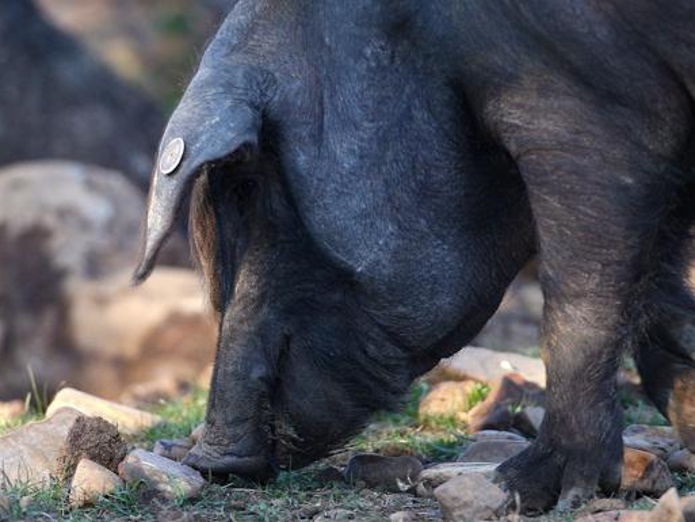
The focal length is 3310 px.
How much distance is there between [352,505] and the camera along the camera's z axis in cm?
822

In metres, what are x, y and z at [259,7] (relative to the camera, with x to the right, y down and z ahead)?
(-0.23, -0.65, 8.50)

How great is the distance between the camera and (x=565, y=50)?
767 centimetres

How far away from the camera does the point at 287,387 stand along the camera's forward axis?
847 cm

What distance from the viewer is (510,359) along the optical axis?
11.4m

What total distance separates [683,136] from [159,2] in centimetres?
3124

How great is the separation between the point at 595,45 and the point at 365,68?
79 cm

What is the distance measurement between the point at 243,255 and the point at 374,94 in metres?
0.55

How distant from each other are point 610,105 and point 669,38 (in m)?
0.22

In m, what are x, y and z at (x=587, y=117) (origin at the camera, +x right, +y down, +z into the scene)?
(0.56, -0.33, 7.72)

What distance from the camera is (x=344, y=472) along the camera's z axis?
8891 millimetres

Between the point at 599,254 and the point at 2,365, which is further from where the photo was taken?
the point at 2,365

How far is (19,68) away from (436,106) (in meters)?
15.9

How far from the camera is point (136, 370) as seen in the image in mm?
19124

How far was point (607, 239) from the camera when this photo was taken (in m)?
7.77

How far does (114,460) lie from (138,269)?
38.5 inches

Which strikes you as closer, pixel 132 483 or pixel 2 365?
pixel 132 483

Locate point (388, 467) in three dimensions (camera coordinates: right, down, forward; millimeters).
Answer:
(107, 544, 8750)

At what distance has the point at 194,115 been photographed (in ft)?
26.2

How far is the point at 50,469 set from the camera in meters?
8.73

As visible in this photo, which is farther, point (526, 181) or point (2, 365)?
point (2, 365)
